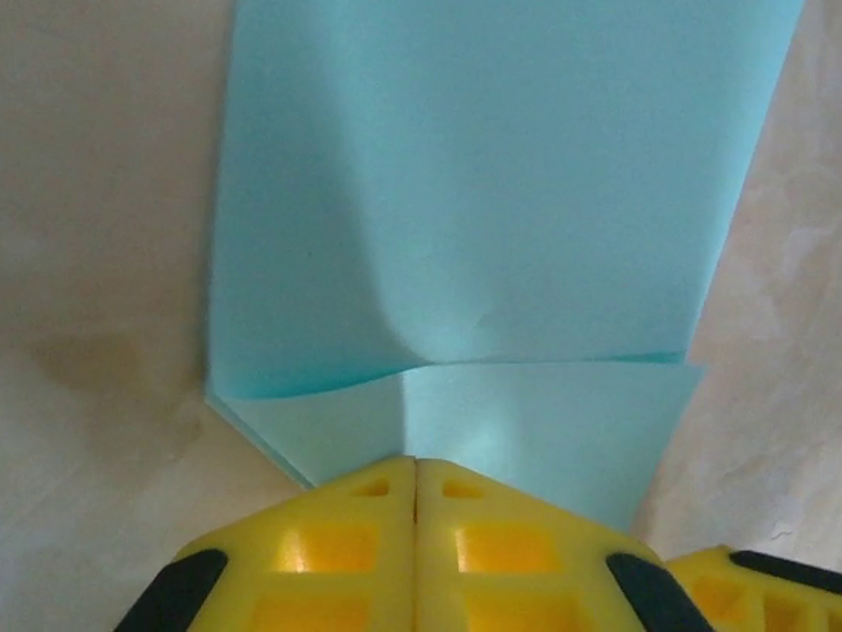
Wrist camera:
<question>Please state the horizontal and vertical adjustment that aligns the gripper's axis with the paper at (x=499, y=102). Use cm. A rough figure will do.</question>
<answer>right 1 centimetre and up 6 centimetres</answer>
